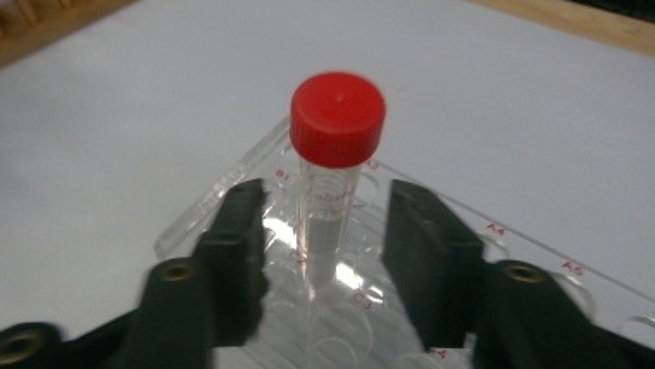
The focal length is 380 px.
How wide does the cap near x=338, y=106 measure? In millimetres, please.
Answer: About 19 millimetres across.
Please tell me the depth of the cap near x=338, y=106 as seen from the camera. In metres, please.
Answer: About 0.079 metres.
